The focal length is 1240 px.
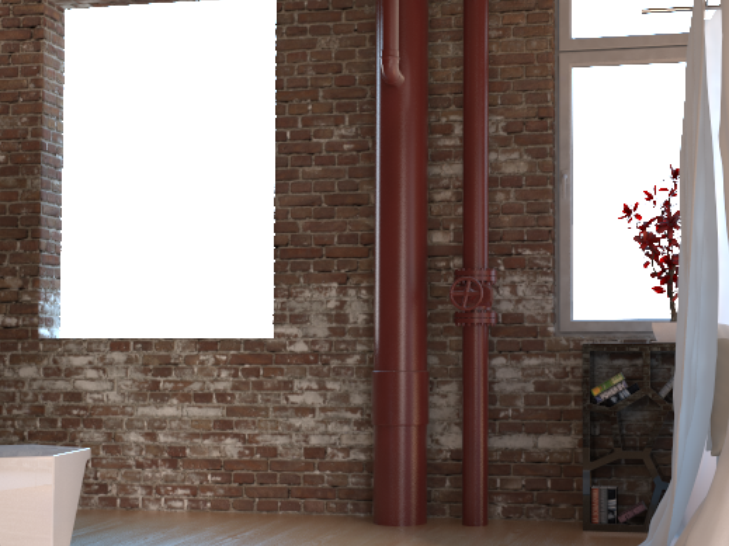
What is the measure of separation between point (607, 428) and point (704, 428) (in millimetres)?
1764

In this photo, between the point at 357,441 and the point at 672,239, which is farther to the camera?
the point at 357,441

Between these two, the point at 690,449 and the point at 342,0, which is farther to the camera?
the point at 342,0

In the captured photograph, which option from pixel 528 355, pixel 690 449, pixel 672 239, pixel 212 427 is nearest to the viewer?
pixel 690 449

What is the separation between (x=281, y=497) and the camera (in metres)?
6.21

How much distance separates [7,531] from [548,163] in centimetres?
318

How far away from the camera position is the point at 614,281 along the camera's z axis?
5.94 m

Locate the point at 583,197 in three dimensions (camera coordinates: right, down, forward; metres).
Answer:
(1.07, -0.37, 6.00)

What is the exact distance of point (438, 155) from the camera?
611cm

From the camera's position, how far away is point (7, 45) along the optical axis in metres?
6.76

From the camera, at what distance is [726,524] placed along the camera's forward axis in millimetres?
2292

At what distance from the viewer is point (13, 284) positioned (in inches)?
262

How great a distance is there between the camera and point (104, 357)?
21.3ft

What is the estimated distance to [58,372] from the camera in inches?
258

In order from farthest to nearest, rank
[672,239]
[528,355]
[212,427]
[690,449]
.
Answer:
[212,427] > [528,355] > [672,239] > [690,449]

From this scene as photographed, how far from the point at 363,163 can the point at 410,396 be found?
48.4 inches

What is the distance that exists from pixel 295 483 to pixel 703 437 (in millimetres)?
2633

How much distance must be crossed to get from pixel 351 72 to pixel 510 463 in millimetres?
2103

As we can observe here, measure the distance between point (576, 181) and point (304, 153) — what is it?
1377 mm

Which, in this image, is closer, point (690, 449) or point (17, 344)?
point (690, 449)

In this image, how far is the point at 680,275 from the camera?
14.7 feet

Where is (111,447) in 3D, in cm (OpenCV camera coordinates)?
(-129, 90, 646)

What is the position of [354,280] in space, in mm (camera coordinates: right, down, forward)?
(-43, 36, 6180)
